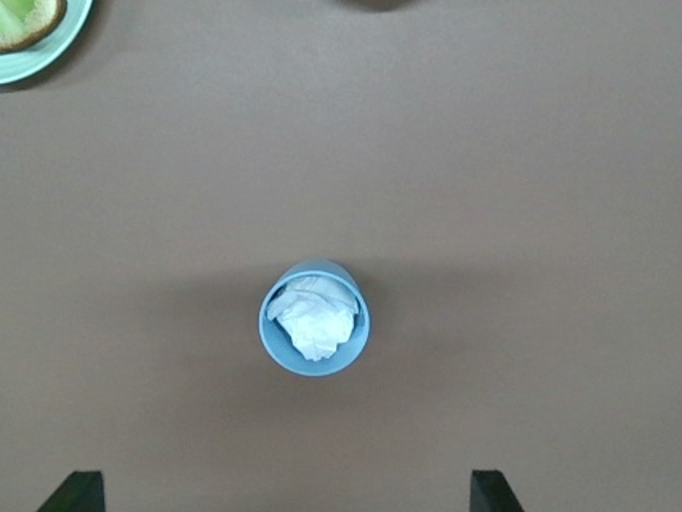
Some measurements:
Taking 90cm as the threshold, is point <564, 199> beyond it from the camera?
No
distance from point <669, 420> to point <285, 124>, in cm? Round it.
~44cm
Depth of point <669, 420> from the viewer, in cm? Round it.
~57cm
